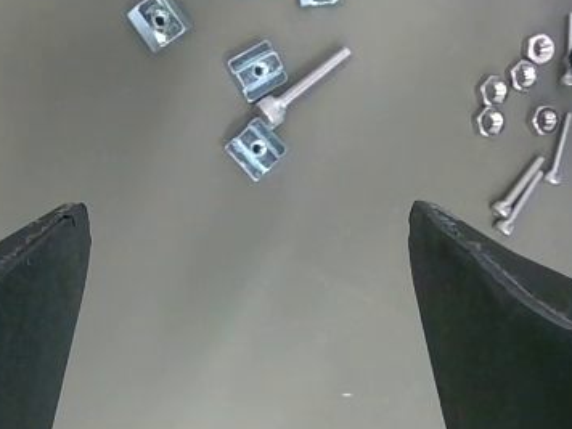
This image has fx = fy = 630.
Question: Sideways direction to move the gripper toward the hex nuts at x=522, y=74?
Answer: Right.

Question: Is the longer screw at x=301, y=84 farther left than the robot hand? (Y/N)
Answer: N.

